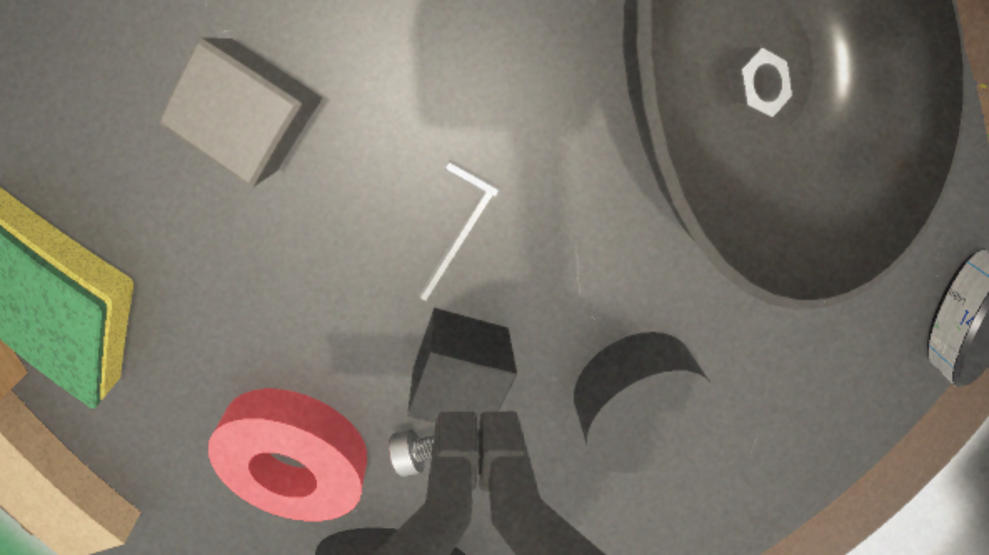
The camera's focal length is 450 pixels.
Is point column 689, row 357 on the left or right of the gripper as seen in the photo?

Right

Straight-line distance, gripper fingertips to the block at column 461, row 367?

2.2 centimeters

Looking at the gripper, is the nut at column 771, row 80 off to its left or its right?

Right

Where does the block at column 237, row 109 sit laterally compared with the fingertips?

Left by 6.4 centimeters

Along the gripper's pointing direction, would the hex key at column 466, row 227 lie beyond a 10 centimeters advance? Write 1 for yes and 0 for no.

0

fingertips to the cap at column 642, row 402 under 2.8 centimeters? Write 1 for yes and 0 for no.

0

